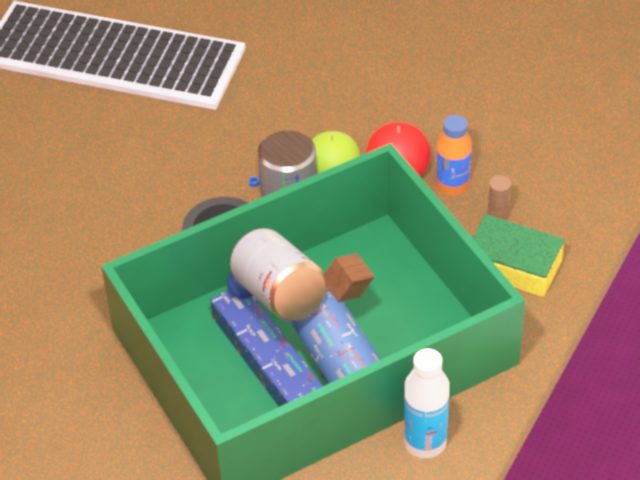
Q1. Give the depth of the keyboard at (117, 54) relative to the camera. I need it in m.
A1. 2.5 meters

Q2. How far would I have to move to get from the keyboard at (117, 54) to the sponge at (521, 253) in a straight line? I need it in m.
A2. 0.7 meters

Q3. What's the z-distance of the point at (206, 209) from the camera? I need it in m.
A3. 2.2 meters

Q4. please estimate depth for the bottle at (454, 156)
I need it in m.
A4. 2.2 meters

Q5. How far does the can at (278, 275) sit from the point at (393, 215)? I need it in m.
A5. 0.3 meters

